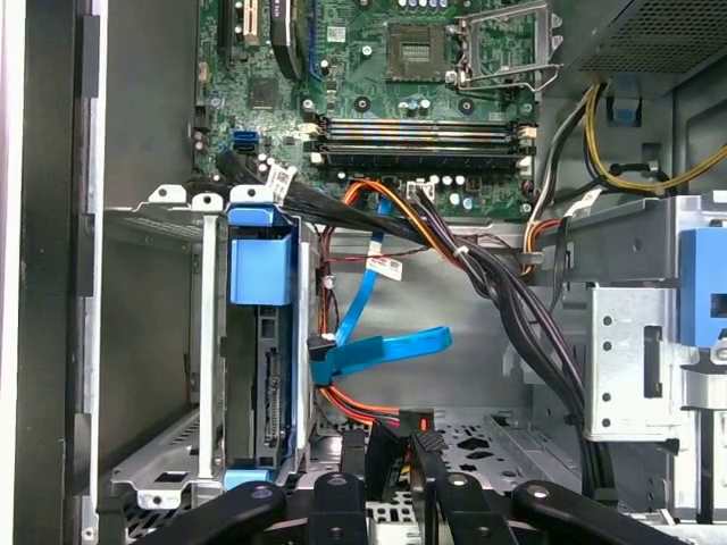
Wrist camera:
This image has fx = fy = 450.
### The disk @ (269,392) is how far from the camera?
18.7 cm or so.

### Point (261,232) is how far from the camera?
18.8 cm or so.

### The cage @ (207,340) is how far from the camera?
18.5 cm or so.

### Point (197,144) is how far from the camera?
31.7 cm or so.

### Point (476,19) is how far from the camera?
31.8 cm or so.

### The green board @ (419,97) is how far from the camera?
32.4 cm or so.

